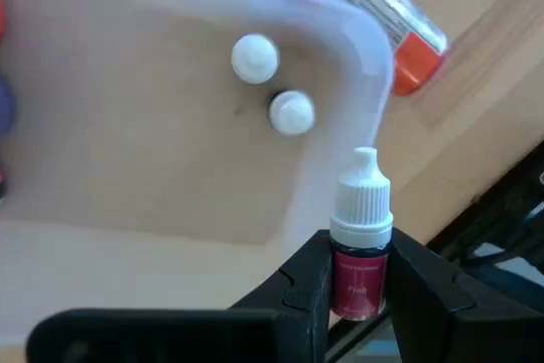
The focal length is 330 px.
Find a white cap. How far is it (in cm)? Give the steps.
Location: (361, 218)
Endpoints: (361, 147), (361, 247)
Size in the image = 247 - 147 = 100 px
Actual size ≈ 2.7 cm
Depth = focal length · actual size / size in the image = 330 · 2.7 / 100 = 8.9 cm
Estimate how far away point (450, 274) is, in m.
0.070
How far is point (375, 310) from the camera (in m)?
0.091
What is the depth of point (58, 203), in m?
0.157
